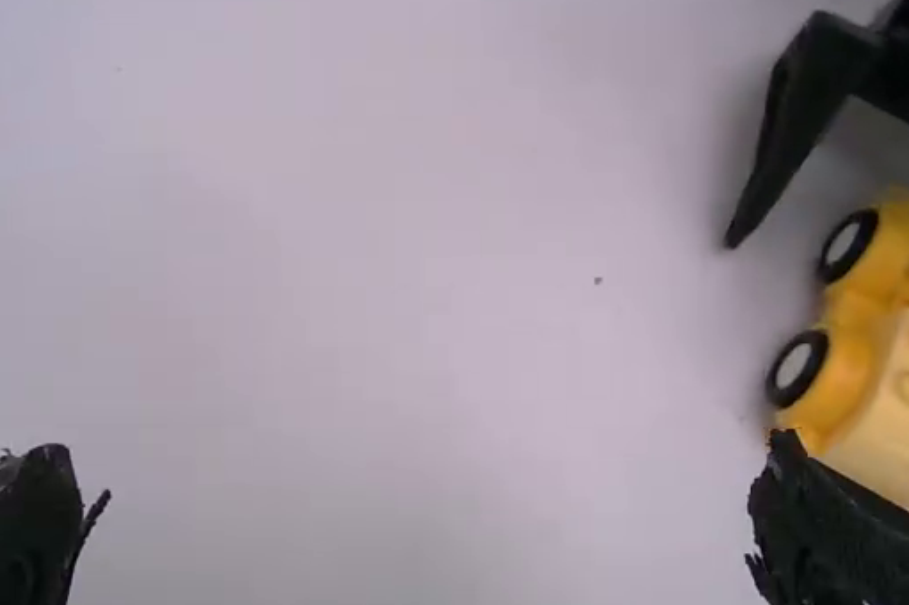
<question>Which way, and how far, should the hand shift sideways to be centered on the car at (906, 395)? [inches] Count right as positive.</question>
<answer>+5.4</answer>
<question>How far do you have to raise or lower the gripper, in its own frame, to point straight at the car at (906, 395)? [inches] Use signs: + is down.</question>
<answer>+2.0</answer>
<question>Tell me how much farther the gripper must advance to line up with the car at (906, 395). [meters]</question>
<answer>0.082</answer>
